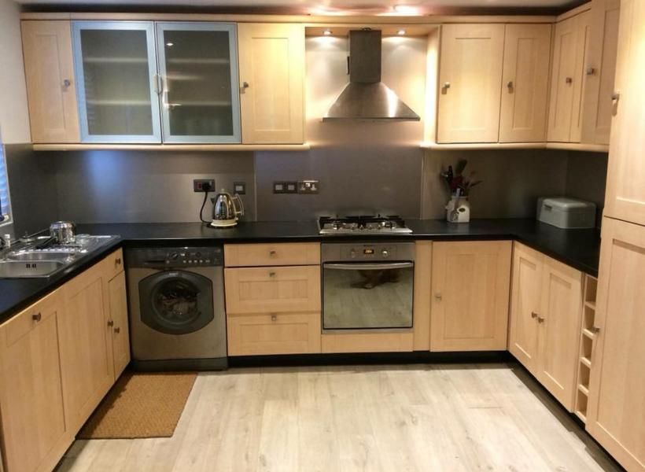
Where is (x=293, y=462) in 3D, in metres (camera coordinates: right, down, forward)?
(-0.14, 1.04, 2.35)

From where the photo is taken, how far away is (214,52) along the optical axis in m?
3.18

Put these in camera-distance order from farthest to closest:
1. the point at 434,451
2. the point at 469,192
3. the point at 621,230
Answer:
the point at 469,192 > the point at 434,451 > the point at 621,230

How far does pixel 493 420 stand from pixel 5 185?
2.98m

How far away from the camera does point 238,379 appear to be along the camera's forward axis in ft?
10.3

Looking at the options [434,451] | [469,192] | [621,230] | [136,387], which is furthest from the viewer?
[469,192]

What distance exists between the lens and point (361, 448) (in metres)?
2.45

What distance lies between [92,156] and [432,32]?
2423 millimetres

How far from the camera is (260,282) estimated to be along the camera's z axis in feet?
10.4

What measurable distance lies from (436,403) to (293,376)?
878mm

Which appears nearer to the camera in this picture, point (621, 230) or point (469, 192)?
point (621, 230)

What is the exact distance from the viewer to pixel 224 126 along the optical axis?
3260 mm

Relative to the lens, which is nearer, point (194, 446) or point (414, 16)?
point (194, 446)

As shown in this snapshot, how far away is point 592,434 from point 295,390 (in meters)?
1.54

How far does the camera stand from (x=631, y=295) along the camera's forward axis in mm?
2012

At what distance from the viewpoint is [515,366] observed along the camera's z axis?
10.8ft

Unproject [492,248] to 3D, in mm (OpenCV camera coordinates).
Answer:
(1049, 75, 3176)

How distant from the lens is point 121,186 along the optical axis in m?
3.54

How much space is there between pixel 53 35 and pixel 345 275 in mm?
2284

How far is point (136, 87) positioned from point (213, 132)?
0.54 meters

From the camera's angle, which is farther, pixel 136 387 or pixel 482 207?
pixel 482 207

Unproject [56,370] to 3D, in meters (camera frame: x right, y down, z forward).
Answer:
(-1.12, 0.57, 2.16)

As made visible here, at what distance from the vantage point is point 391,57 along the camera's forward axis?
348 centimetres
